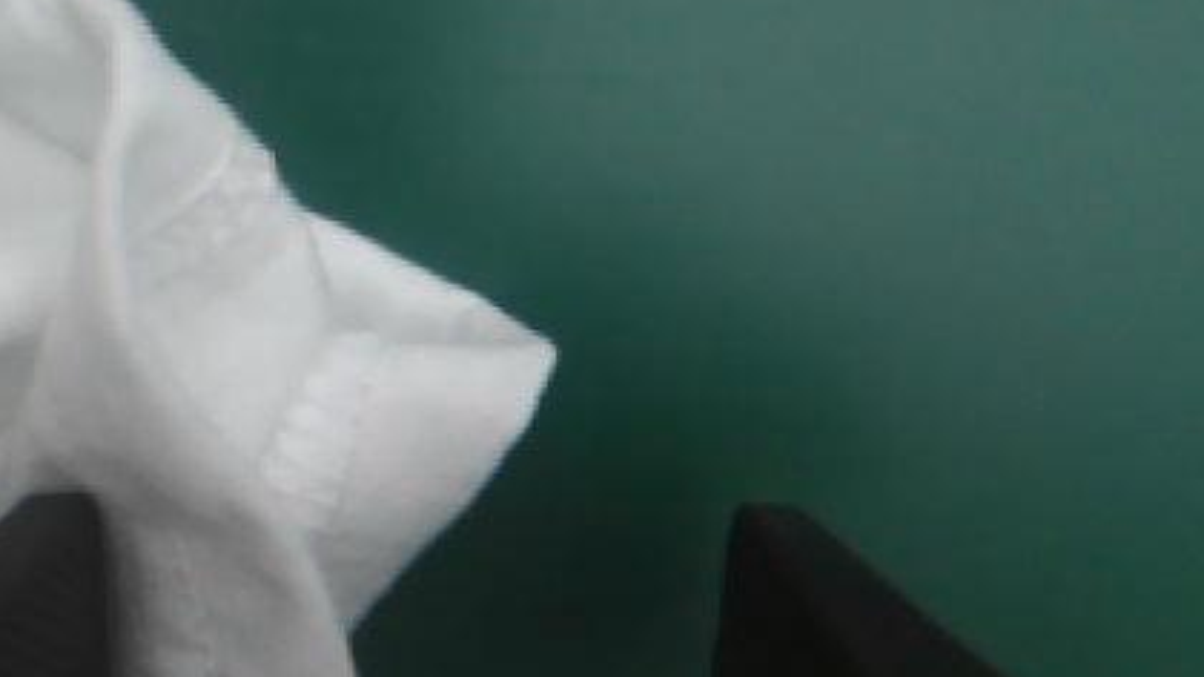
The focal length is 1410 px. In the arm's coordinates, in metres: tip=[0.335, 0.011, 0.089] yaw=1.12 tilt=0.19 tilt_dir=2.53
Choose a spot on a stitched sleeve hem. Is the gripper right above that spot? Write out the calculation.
Stitched sleeve hem: at (302, 425)
Going straight down, the gripper lands at: (408, 544)
Gap right in the picture ≈ -0.011 m
Gap up in the picture ≈ 0.017 m
Picture right, in the arm's axes = (cos(yaw), sin(yaw)) = (cos(1.12), sin(1.12)) = (0.436, 0.900)
Picture up, in the arm's axes = (-sin(yaw), cos(yaw)) = (-0.900, 0.436)
Move = gap right · picture right + gap up · picture up = -0.011 · (0.436, 0.900) + 0.017 · (-0.900, 0.436) = (-0.020, -0.002) m
New position = tip + move = (0.335, 0.011) + (-0.020, -0.002) = (0.315, 0.009) m
Length of the move = √((-0.020)² + (-0.002)²) = 0.02010 m
Lined up (within 0.02 m)? 0.02010 ≥ 0.02, so no
